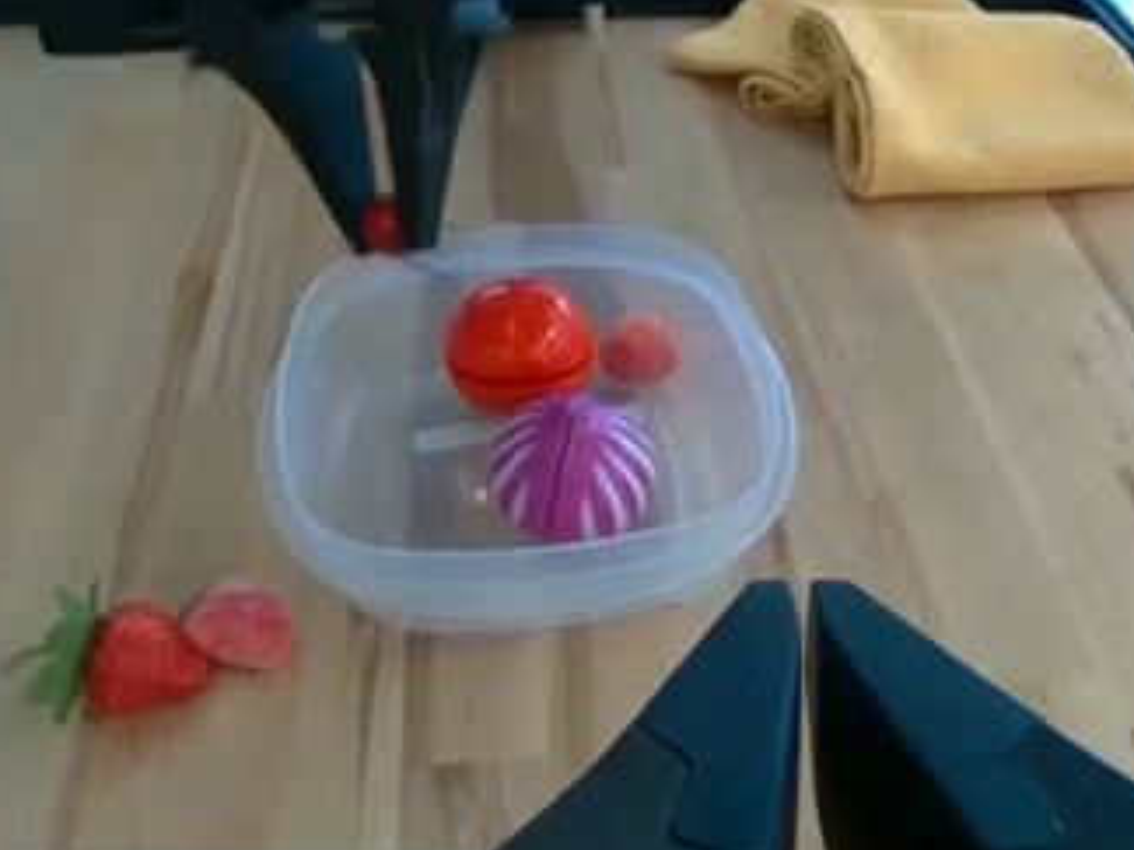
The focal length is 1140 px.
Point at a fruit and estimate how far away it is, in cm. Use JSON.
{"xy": [236, 620], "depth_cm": 35.2}
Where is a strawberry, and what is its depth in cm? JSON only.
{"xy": [117, 659], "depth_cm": 33.0}
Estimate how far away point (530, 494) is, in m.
0.374
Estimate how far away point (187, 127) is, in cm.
58.5
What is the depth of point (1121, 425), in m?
0.462
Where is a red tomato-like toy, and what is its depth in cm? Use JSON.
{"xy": [523, 341], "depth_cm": 40.2}
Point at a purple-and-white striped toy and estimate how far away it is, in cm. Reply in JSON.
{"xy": [568, 466], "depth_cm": 37.3}
